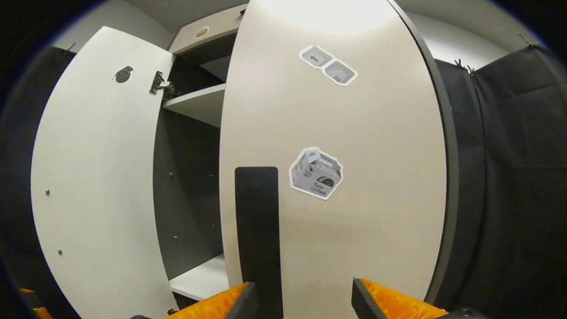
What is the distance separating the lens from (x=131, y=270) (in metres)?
0.240

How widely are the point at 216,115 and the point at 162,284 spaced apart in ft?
1.503

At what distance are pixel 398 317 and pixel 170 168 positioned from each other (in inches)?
18.39

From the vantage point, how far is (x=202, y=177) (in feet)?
1.715

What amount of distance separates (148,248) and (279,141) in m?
0.337

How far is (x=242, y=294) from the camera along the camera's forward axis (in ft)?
0.363

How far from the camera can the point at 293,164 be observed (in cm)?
22.8

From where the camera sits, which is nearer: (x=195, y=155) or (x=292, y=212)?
(x=292, y=212)

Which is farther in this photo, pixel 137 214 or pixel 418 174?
pixel 137 214

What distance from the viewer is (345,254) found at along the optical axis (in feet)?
0.675

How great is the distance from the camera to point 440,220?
187 mm

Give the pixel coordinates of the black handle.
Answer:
(257, 238)

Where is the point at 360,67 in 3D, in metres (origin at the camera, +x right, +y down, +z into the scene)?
(0.095, -0.140, 0.232)

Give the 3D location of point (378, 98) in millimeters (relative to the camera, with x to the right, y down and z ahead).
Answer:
(111, -88, 223)

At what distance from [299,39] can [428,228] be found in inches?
13.13

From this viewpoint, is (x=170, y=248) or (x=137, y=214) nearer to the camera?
(x=137, y=214)

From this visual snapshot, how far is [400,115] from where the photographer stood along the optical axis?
21.6 centimetres

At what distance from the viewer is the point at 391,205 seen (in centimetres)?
20.4
